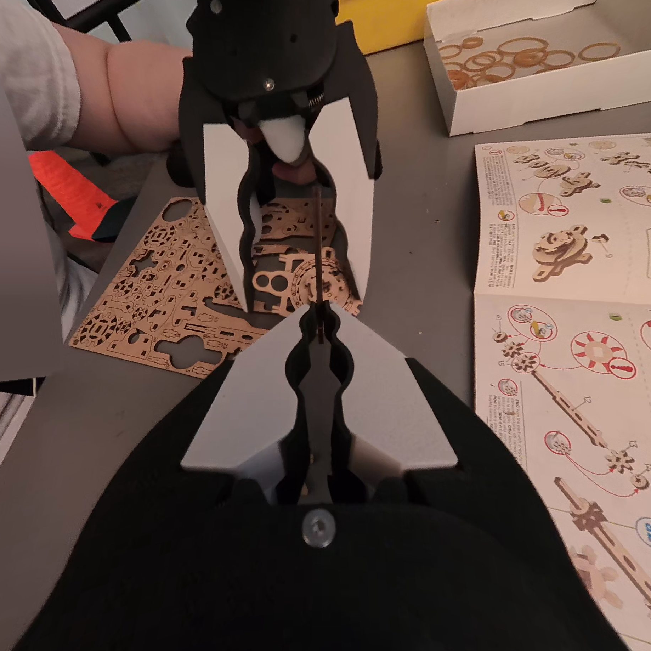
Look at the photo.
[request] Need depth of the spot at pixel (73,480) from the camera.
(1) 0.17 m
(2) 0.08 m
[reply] (1) 0.17 m
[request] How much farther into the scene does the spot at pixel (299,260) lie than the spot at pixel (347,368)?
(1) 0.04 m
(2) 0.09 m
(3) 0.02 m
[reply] (2) 0.09 m
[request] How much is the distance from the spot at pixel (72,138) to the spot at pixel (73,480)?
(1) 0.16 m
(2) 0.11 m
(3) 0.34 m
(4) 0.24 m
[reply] (3) 0.34 m
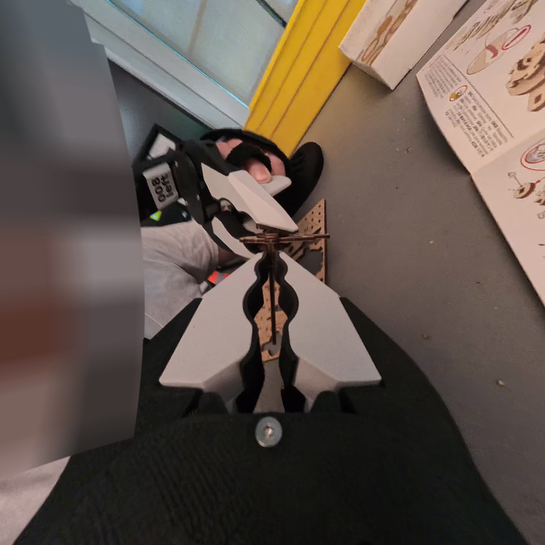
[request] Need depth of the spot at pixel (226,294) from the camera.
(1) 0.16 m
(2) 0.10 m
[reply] (2) 0.10 m
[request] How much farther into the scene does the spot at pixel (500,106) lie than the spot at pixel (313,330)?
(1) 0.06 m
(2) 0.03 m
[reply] (2) 0.03 m
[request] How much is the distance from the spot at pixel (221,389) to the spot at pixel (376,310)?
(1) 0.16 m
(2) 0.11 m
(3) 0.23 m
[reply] (2) 0.11 m
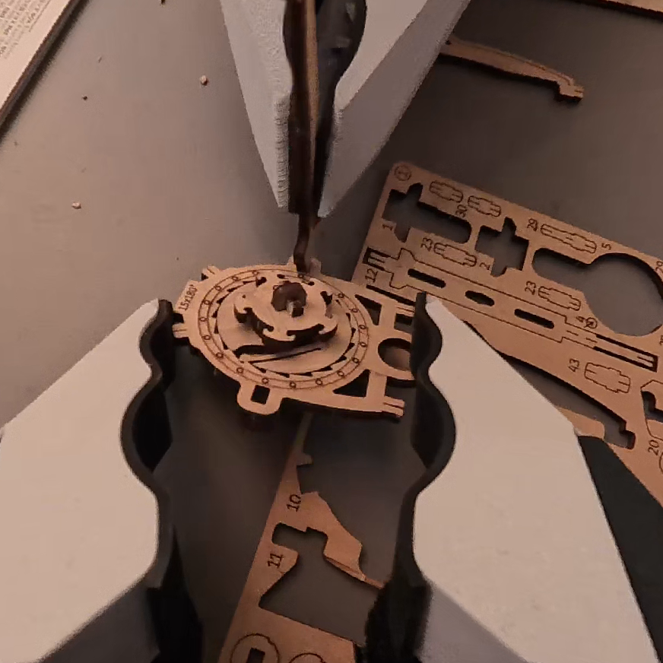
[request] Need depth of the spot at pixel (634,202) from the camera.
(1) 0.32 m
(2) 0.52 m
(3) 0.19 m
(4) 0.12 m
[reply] (3) 0.19 m
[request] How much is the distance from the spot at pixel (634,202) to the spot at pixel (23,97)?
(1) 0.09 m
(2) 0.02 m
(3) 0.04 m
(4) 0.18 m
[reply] (4) 0.18 m
